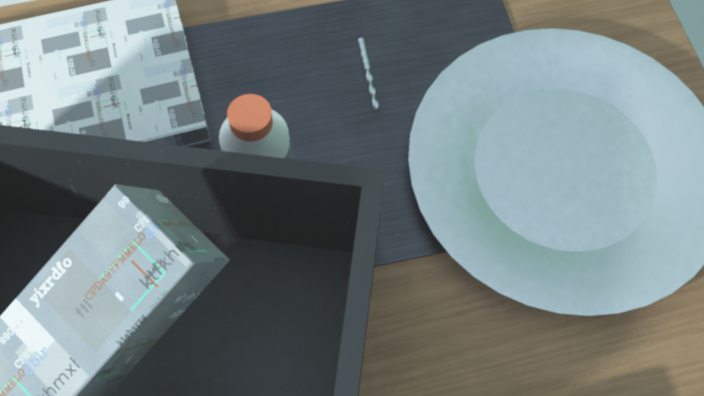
Operator: Could you tell me how far apart the plate @ (565, 171) and the surface at (576, 161) really are (inches)?
Robot: roughly 0.5 in
Operator: How far apart are the surface at (590, 274) and the surface at (577, 74) in real space, point to point (inches)?
Robot: I get 7.0 in.
Operator: i need the depth for the plate @ (565, 171)
Report lengths in inches.
Robot: I'd say 25.3 in.
Operator: What is the true 3D distance from the surface at (471, 251) to the surface at (474, 196) (inches)?
Robot: approx 1.9 in
Operator: Depth to the surface at (577, 74), please. Report lengths in inches.
Robot: Close to 26.7 in.
Operator: what depth is the surface at (557, 229) at
Report lengths in inches.
Robot: Approximately 24.5 in.
Operator: distance the surface at (557, 229) and the surface at (84, 45)
Report lengths in inches.
Robot: My estimate is 16.1 in.
